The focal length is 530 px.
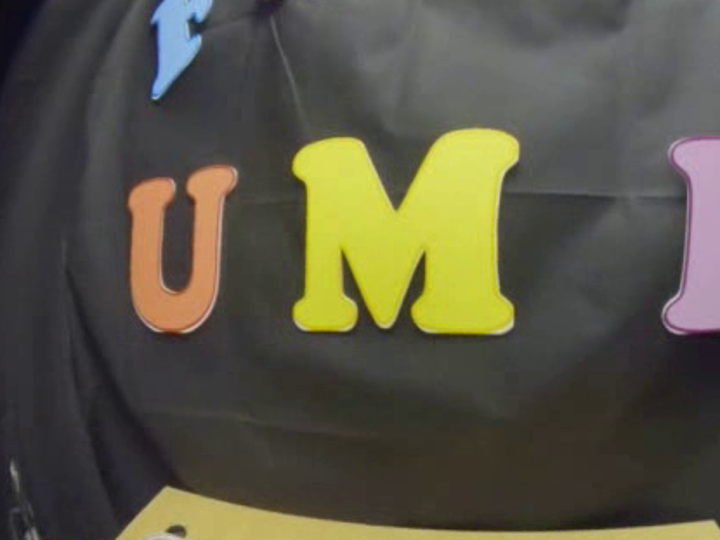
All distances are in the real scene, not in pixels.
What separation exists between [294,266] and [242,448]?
365 millimetres

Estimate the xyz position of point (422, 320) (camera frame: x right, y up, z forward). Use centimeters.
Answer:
(9.0, -8.1, 73.3)

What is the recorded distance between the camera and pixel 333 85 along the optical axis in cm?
75.6

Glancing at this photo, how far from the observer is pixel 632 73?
24.42 inches

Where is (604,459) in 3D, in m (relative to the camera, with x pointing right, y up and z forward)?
(0.350, -0.317, 0.663)

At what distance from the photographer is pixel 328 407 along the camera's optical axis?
31.23 inches

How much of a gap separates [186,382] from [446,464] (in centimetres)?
50.1

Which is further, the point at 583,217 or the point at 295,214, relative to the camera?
the point at 295,214

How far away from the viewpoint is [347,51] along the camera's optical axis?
2.460 ft

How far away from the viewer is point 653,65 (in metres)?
0.609

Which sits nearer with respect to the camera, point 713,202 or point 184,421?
point 713,202

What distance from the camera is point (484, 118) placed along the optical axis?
0.689 metres

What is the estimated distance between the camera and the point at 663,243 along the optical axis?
618mm

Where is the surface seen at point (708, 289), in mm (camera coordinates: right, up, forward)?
(468, -18, 600)

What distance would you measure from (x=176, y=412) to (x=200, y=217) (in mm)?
384

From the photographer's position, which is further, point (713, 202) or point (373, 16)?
point (373, 16)

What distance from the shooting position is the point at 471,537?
0.673 m

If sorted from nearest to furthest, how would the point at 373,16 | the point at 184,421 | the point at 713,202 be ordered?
1. the point at 713,202
2. the point at 373,16
3. the point at 184,421

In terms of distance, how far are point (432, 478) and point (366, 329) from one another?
278 mm

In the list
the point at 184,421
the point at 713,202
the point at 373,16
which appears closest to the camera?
the point at 713,202

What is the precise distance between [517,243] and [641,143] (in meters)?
0.232

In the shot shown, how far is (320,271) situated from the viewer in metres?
0.781

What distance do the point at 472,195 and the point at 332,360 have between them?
334mm
